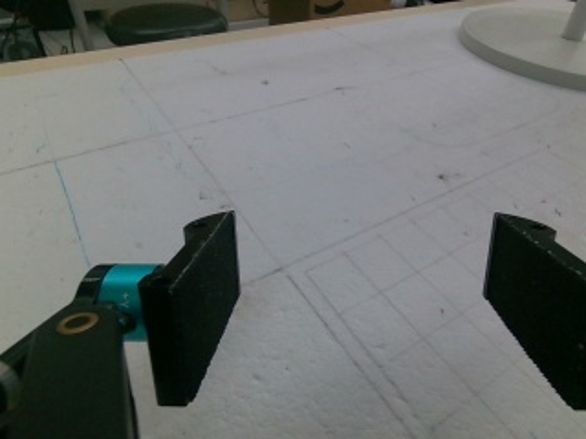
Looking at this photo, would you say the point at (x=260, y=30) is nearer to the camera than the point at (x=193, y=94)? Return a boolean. False
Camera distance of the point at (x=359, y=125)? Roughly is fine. 251 mm.
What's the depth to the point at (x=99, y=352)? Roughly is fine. 60 mm.
